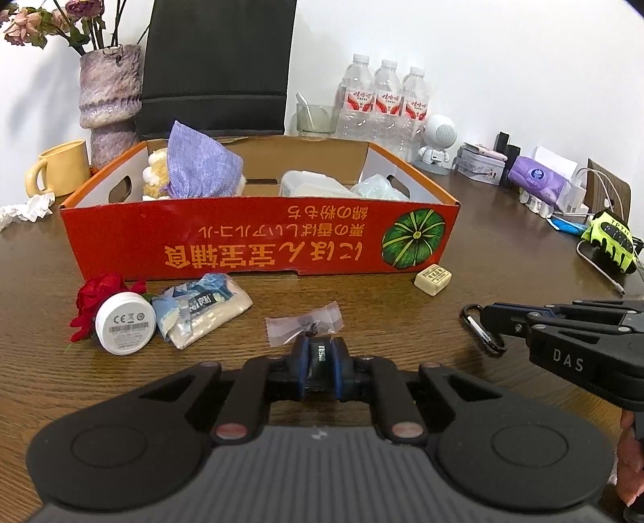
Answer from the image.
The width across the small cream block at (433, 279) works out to twenty-six millimetres.
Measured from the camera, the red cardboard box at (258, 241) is two hundred sixteen millimetres away.
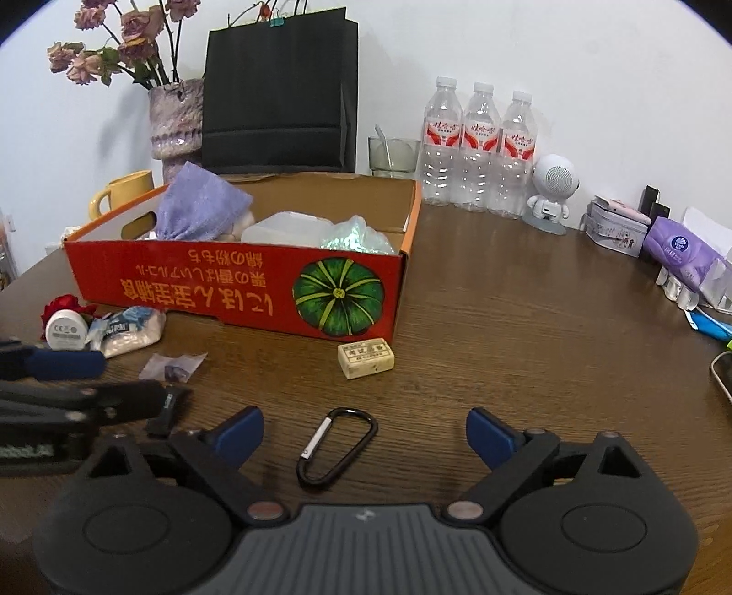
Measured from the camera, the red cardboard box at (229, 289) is two hundred twenty-four millimetres away.
